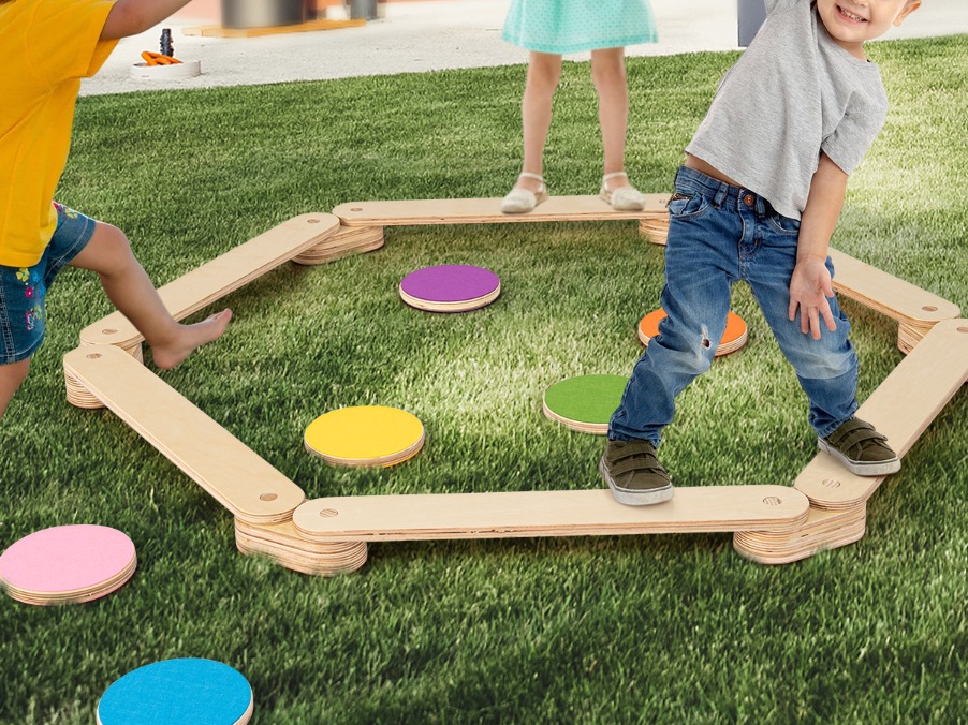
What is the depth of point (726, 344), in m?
3.46
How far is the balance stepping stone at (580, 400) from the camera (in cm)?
309.0
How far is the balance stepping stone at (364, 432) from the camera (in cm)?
294.1
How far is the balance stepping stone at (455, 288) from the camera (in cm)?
380.3
